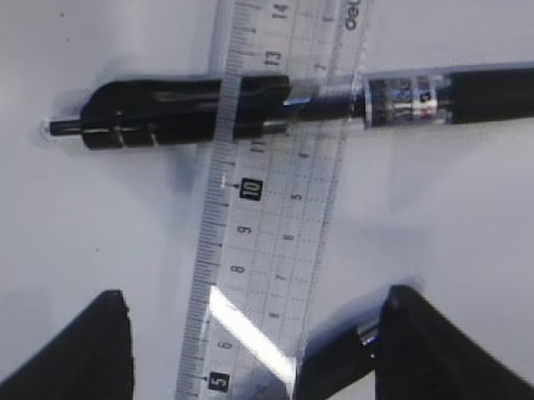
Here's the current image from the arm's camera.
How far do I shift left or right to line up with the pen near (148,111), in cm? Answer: left by 2.3
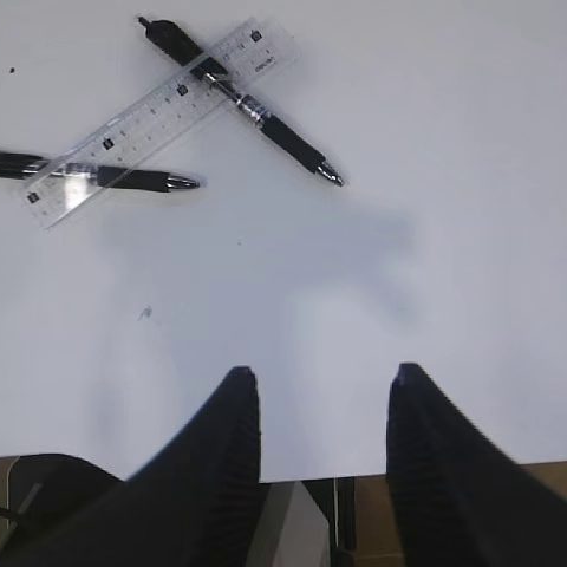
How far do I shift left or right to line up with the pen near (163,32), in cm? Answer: left by 8.0
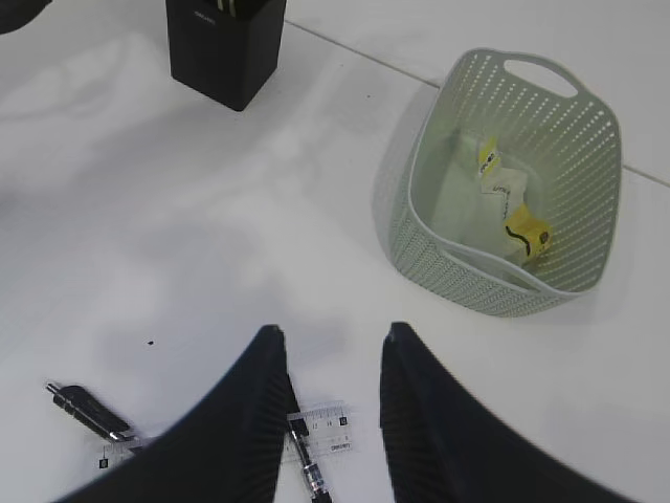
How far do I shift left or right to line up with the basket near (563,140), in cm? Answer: right by 22.3
